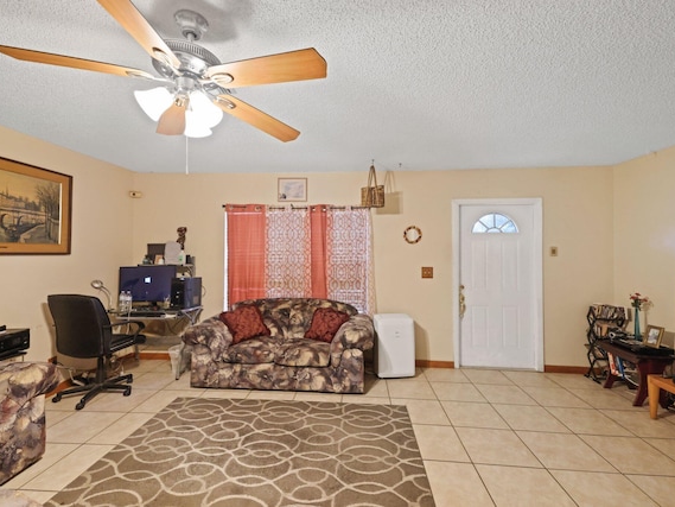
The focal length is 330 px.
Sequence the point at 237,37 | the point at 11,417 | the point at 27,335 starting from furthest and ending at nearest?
1. the point at 27,335
2. the point at 11,417
3. the point at 237,37

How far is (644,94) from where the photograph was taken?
2241mm

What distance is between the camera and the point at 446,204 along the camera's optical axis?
420 centimetres

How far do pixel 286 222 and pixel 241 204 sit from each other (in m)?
0.65

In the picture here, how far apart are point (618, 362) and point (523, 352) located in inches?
35.7

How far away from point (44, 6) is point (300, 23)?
1.13 meters

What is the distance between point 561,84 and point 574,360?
3.37m

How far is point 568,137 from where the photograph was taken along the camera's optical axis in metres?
3.05

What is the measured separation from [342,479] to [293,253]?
8.76ft

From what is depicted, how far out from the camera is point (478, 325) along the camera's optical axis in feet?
13.8

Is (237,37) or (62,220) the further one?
(62,220)

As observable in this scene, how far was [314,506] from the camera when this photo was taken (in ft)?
5.99

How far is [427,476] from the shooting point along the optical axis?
2101 mm

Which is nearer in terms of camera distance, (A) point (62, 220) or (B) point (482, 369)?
(A) point (62, 220)

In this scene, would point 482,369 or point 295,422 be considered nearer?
point 295,422

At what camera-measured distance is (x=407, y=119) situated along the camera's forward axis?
104 inches

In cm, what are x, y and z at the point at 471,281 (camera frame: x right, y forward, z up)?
(167, 420, -36)

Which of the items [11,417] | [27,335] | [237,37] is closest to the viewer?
[237,37]

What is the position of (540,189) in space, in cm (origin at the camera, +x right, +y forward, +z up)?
(246, 410, 78)

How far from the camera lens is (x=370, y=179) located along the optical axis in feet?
13.4

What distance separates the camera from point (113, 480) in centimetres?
198

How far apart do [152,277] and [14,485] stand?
7.77ft

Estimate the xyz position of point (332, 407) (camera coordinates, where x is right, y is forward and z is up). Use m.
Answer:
(-0.05, 3.03, -1.41)
